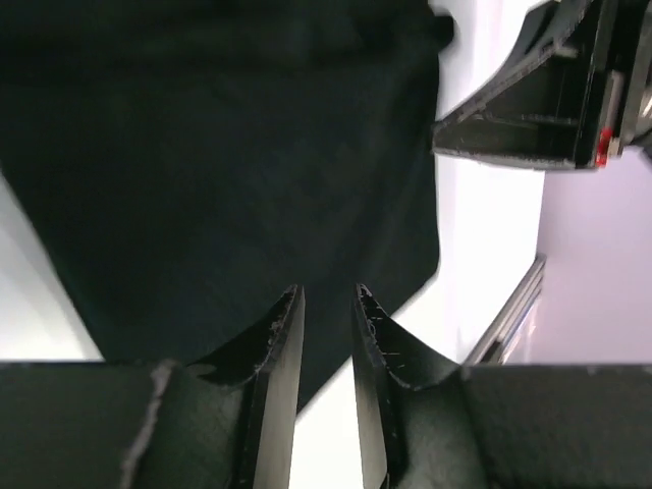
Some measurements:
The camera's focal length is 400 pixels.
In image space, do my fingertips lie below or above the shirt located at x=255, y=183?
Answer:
Below.
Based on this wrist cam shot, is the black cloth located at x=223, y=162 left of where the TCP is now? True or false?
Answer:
True.
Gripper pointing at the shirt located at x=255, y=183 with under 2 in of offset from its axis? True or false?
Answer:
True.
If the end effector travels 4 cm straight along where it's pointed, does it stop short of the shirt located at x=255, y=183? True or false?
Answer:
True.
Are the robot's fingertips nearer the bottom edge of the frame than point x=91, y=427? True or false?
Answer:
False.
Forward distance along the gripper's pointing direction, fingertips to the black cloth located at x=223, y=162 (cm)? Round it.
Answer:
5
